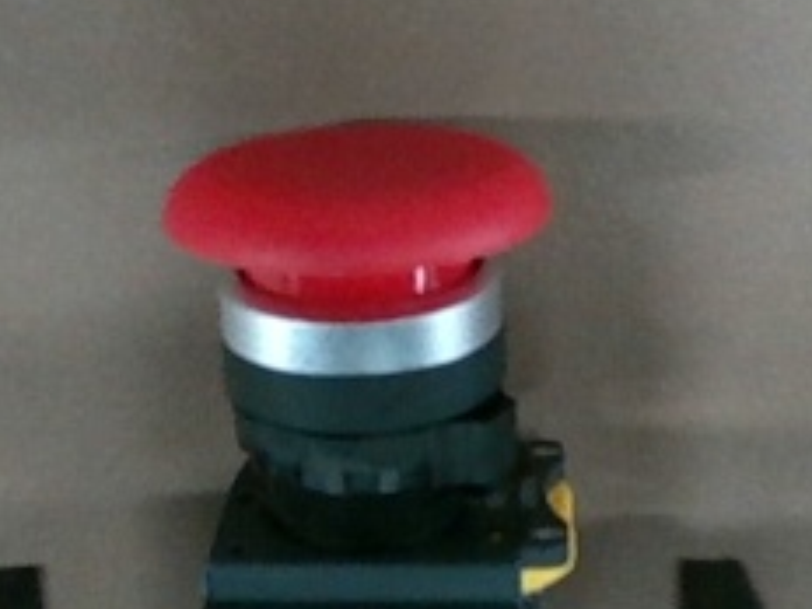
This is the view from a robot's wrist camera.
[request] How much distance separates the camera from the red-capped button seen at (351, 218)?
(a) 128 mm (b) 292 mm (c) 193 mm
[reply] a
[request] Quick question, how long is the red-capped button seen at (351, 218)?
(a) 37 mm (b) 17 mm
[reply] a
